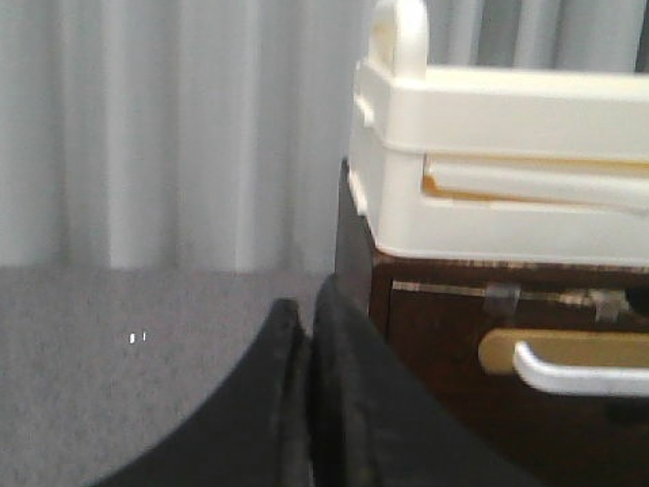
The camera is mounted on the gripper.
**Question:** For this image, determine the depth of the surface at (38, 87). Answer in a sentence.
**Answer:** I'd estimate 759 millimeters.

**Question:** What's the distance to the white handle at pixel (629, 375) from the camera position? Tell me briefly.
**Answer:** 381 millimeters from the camera.

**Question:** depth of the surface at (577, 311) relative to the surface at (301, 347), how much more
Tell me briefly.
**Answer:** About 282 millimeters.

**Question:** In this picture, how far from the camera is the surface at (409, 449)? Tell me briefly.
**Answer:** Somewhere near 72 millimeters.

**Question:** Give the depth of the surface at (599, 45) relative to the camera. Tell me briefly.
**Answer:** Looks like 784 millimeters.

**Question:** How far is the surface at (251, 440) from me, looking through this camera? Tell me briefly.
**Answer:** Somewhere near 73 millimeters.

